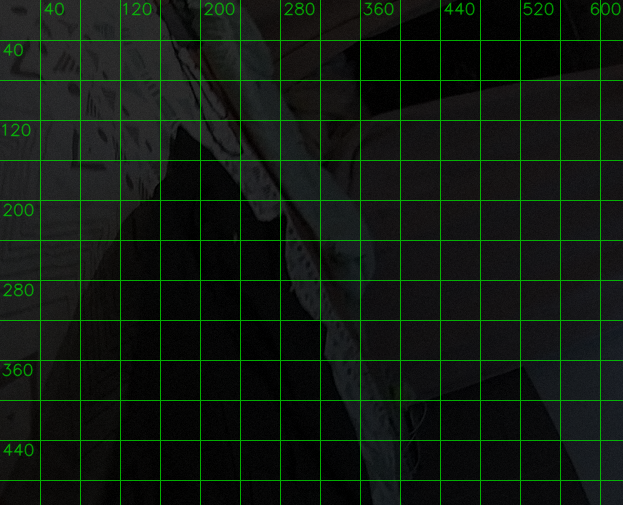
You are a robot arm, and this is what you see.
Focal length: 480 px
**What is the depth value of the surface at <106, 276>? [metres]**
0.28

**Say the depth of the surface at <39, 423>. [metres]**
0.17

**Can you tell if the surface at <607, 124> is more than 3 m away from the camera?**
no

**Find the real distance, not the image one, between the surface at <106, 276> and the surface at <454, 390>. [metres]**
2.31

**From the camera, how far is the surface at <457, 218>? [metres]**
1.90

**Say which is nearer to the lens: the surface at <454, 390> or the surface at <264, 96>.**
surface at <264, 96>

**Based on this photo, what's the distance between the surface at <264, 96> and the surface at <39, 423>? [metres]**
1.40

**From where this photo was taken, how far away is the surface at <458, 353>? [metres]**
2.16

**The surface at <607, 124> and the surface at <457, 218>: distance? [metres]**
0.86

